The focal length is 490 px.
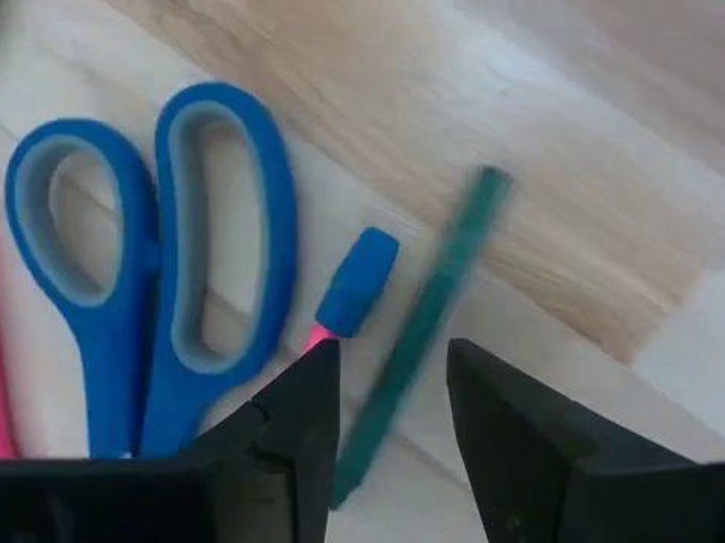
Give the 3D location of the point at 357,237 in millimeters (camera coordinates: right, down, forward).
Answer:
(-1, -8, 116)

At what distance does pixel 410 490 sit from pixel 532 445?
60mm

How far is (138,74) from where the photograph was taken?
12.3 cm

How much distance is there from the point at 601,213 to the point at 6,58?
156 mm

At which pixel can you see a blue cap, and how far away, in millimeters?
(355, 284), 110 millimeters

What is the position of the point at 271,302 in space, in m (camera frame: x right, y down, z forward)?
(-0.021, 0.007, 0.114)

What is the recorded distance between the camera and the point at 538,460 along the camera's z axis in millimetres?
66

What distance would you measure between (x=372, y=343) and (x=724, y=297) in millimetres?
76

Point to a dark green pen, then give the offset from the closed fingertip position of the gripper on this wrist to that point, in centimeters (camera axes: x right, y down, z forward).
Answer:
(416, 340), offset (0.5, -0.3, 0.6)

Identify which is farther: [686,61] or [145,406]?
[145,406]

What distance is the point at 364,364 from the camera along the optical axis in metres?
0.118

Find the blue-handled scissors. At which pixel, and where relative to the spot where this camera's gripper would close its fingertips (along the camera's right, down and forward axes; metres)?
(151, 272), offset (-0.059, -0.019, 0.009)

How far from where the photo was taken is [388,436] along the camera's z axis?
0.118 metres

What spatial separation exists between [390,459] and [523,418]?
57mm

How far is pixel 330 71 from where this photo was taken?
4.52 inches

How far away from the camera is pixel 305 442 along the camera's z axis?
65 mm

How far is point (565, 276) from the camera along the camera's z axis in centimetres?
11.0

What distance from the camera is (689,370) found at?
0.107 metres
